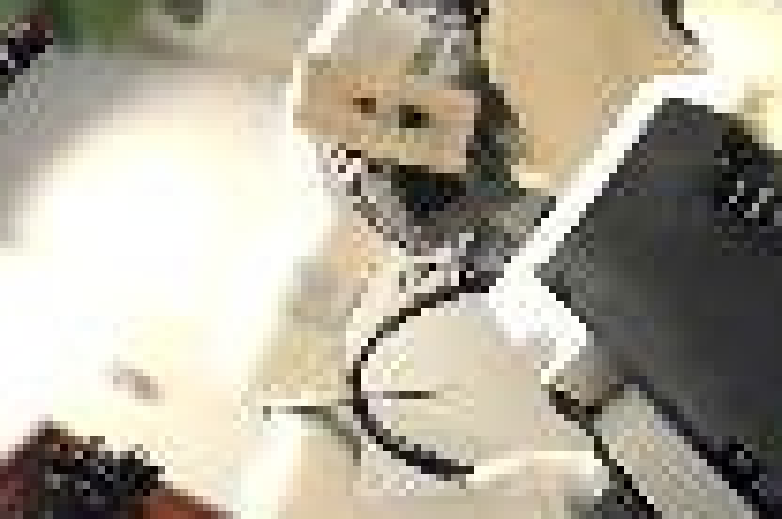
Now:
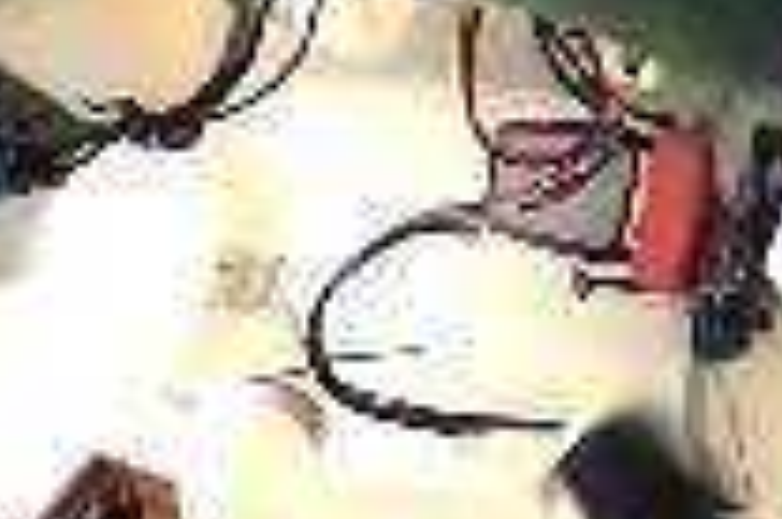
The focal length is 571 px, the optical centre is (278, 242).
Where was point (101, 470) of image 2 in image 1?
[50, 436]
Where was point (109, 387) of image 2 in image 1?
[82, 350]
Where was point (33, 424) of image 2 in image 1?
out of view
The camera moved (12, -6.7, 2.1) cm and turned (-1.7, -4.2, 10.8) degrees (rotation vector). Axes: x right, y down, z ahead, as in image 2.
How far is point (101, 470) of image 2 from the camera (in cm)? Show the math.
Same point in image 1: (50, 436)
Lens distortion: too large to triangulate
Depth by eye ≈ 176.7 cm
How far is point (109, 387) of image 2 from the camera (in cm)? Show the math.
Same point in image 1: (82, 350)
Lens distortion: too large to triangulate
Depth by eye ≈ 213.3 cm
